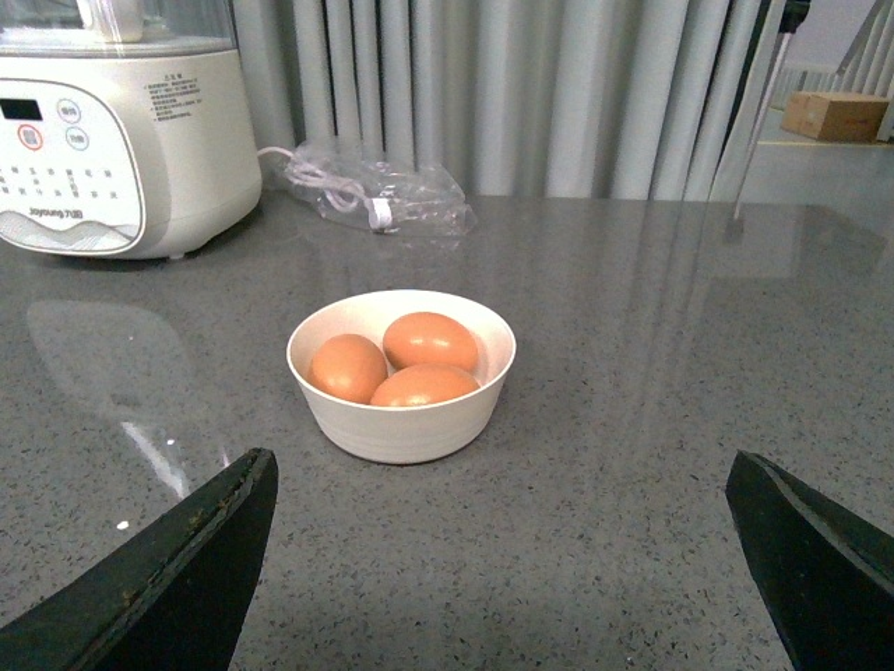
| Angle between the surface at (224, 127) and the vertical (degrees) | 1 |
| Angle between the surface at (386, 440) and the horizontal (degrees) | 73 |
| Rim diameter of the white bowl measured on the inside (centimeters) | 11.2 |
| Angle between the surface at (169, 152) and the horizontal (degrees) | 90 |
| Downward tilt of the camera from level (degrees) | 29 |
